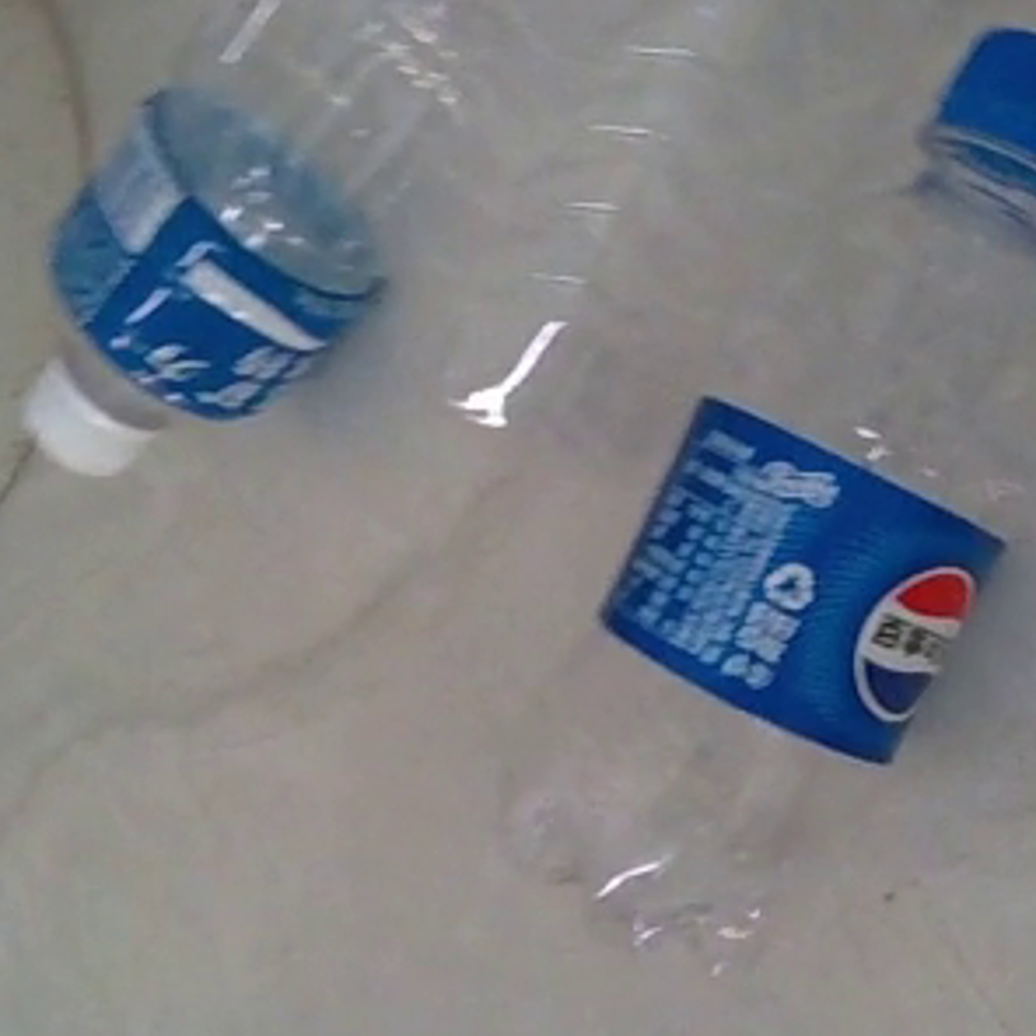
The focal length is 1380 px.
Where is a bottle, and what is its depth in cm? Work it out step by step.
Pixel: (817, 547)
Edge pixels: (698, 410), (991, 566)
Size in pixels = sqrt((991 - 698)^2 + (566 - 410)^2) = 332 px
Real size: about 5.3 cm
Distance from the camera = focal length * real size / size in pixels = 1380 * 5.3 / 332 = 22.0 cm
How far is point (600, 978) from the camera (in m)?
0.296
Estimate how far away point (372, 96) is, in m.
0.345
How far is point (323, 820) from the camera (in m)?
0.347
